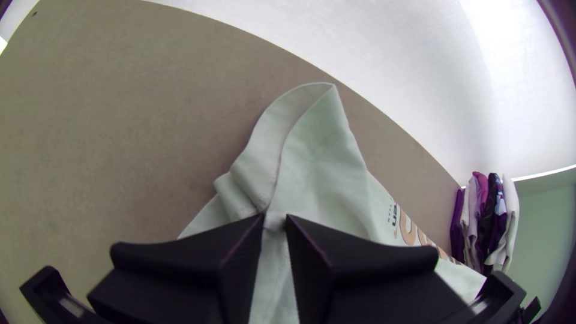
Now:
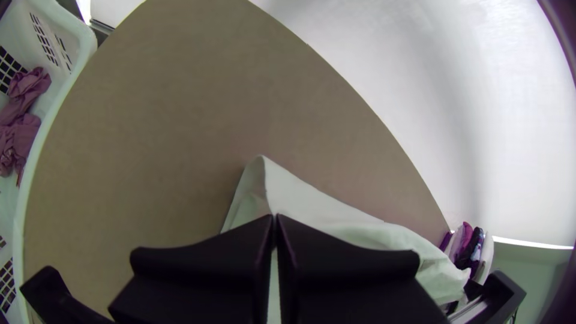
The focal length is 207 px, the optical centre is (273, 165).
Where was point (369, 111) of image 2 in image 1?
[269, 47]
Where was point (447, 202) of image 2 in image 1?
[448, 154]
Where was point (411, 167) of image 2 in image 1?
[383, 118]
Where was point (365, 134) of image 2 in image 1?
[267, 81]
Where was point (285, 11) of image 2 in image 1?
out of view
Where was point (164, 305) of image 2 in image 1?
on the gripper
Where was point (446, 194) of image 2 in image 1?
[443, 144]
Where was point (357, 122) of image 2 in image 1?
[244, 66]
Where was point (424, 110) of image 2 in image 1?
[370, 30]
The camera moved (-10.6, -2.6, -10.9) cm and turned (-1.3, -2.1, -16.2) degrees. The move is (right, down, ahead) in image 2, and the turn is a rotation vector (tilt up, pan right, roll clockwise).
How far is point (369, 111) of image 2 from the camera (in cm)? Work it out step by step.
Match in image 1: (269, 47)
Lens distortion: too large to triangulate
Depth by eye ~ 26.9 cm
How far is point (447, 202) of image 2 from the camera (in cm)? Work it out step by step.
Match in image 1: (448, 154)
Lens distortion: too large to triangulate
Depth by eye ~ 47.5 cm
